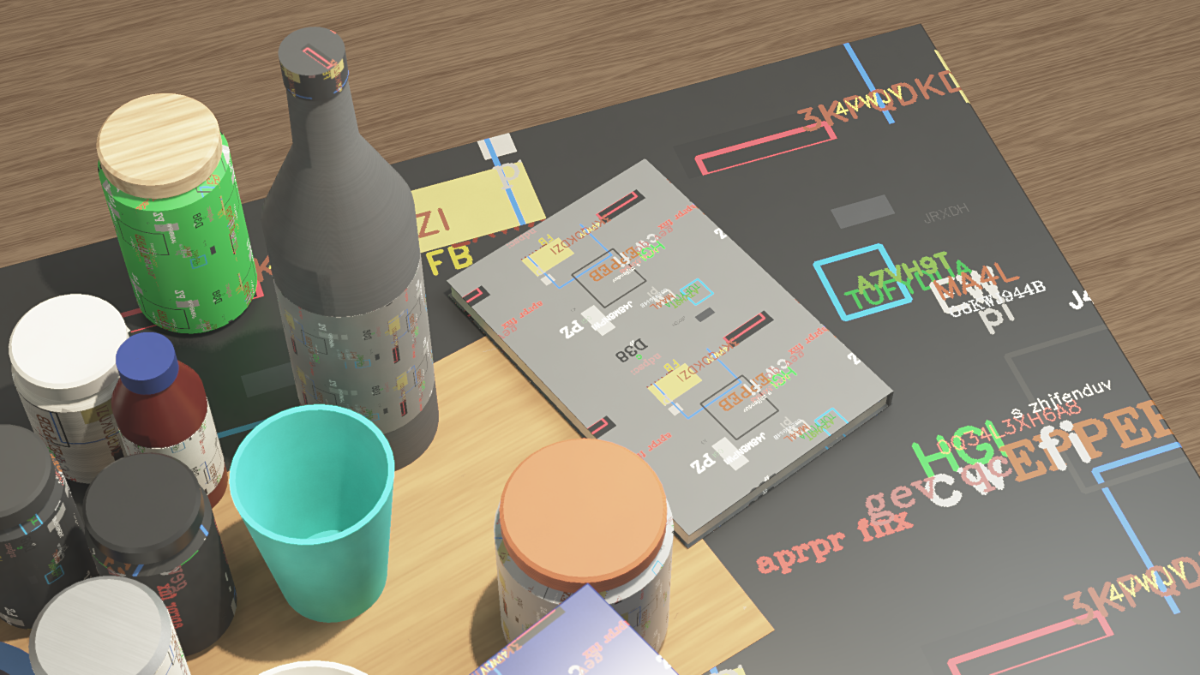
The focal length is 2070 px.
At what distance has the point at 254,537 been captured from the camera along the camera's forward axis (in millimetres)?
1037

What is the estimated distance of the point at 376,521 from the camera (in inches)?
40.50

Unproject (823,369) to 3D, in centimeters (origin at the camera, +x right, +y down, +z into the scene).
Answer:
(12.7, 1.8, 118.0)

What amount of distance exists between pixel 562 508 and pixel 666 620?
108 mm

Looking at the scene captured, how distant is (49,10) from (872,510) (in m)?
1.51

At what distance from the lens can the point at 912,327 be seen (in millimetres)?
1216

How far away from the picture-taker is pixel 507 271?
1.22 m

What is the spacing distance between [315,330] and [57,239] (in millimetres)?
1192

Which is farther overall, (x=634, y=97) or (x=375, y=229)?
(x=634, y=97)

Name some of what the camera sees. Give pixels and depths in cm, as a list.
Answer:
- jar [163,542]: 100.2 cm
- bottle [166,410]: 106.5 cm

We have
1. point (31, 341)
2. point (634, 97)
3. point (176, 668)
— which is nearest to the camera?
point (176, 668)

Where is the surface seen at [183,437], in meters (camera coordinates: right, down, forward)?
(-0.217, 0.052, 1.080)

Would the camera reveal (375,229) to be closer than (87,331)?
Yes

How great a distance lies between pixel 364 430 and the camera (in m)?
1.06

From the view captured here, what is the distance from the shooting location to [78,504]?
114.6cm

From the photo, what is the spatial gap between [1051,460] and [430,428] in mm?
348

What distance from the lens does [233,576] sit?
1.12 meters

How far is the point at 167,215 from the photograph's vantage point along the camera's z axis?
1.12m
